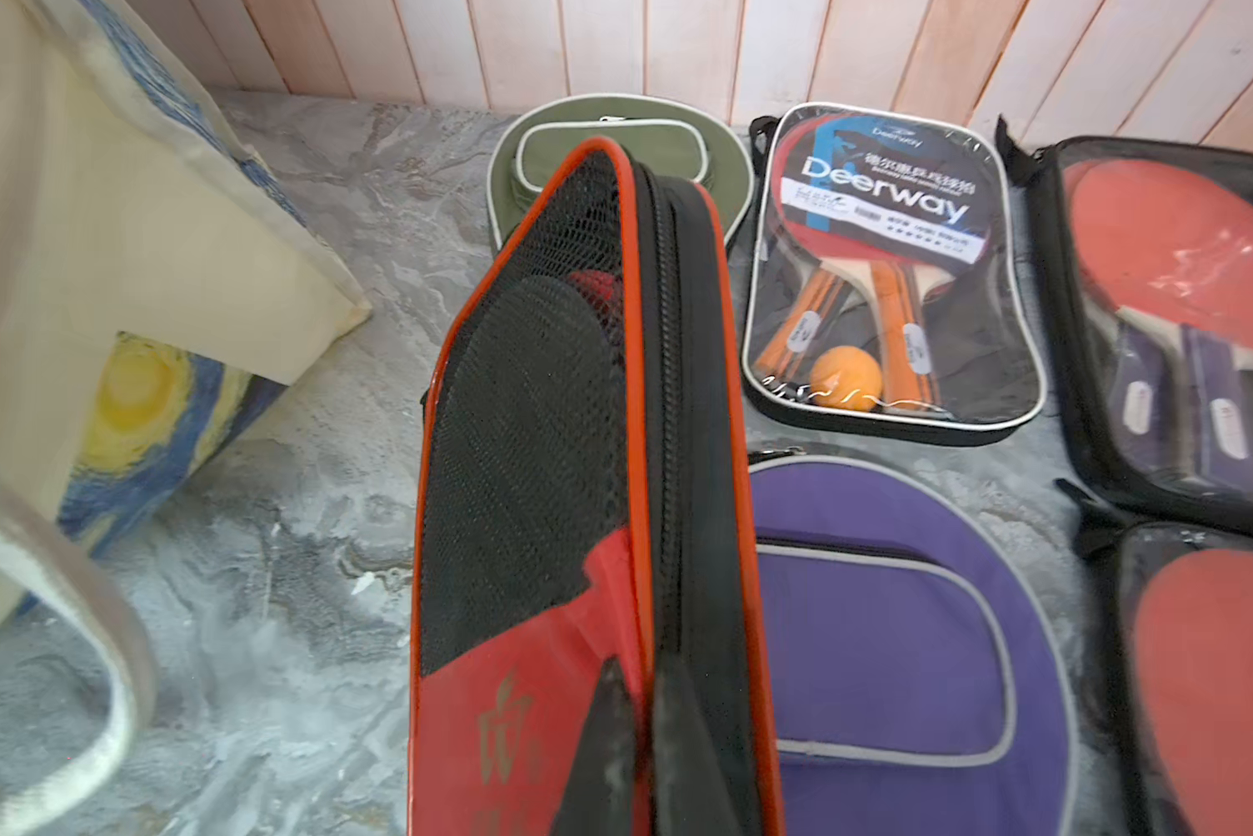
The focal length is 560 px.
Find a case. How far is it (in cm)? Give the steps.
Location: (889, 337)
Edge pixels: (754, 258), (1016, 289)
Span in the image = √((1016 − 754)² + (289 − 258)²) = 264 px
Real span ≈ 16.3 cm
Distance = focal length × real span ÷ span in the image = 560 × 16.3 ÷ 264 = 34.6 cm
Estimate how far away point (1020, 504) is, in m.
0.312
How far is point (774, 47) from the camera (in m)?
0.448
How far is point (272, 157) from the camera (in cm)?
47.5
